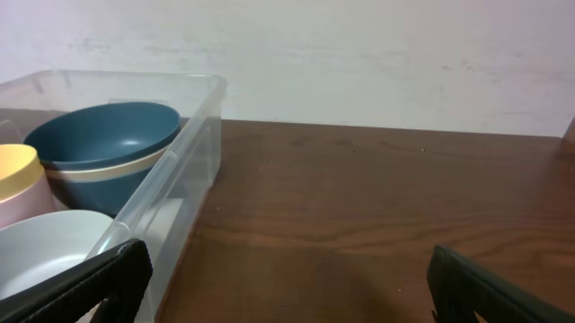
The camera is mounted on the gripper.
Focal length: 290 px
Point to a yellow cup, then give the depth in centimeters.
(16,170), 23.7 cm
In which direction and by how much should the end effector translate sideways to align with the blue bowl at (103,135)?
With respect to the gripper tips, the lateral displacement of the blue bowl at (103,135) is 24.8 cm left.
